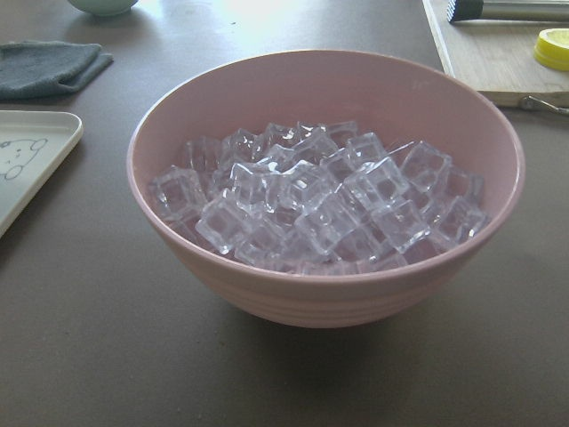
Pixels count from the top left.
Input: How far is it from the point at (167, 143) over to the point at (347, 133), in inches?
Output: The distance is about 4.7 in.
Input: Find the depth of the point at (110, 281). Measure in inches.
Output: It's 10.8 in away.
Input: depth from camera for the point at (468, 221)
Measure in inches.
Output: About 8.1 in from the camera.
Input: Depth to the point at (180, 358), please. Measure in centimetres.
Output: I'd estimate 23.5 cm.
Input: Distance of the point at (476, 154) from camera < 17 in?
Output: Yep.
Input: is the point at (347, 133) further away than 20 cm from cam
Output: Yep.
